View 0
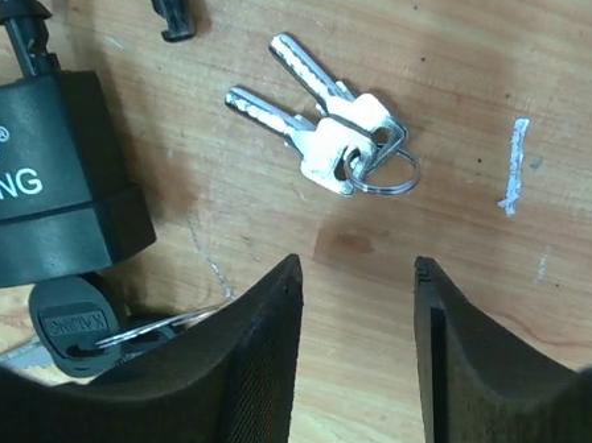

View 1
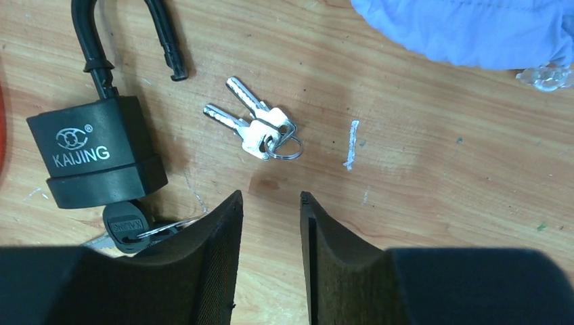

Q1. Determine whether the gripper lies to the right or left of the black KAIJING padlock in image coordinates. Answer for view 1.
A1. right

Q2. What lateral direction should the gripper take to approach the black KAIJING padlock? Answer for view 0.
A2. left

